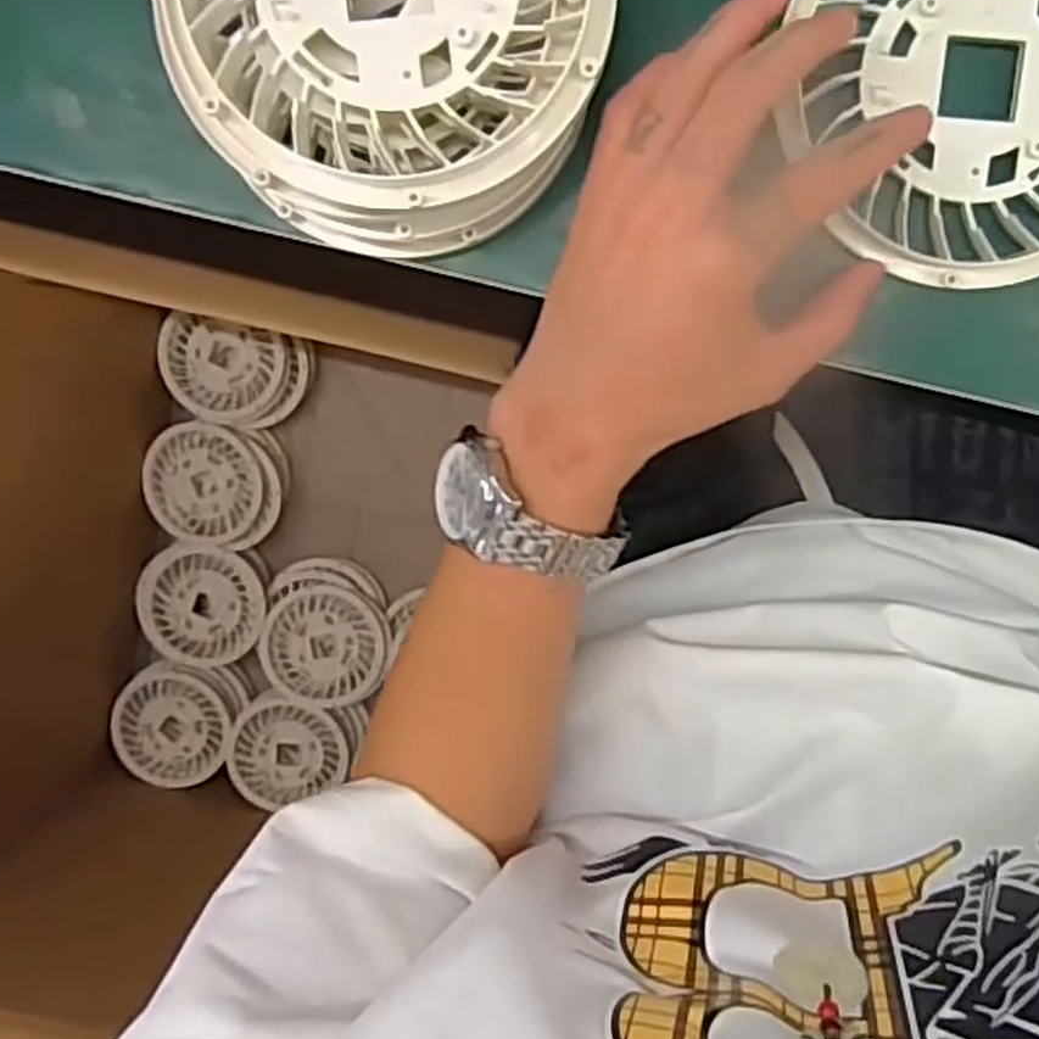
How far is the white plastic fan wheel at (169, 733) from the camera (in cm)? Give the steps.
Endpoints: (110, 712), (239, 712)
Real size: about 14.5 cm
Size in the image = 239 - 110 = 129 px
Focal length: about 960 px
Depth = focal length * real size / size in the image = 960 * 14.5 / 129 = 107.9 cm
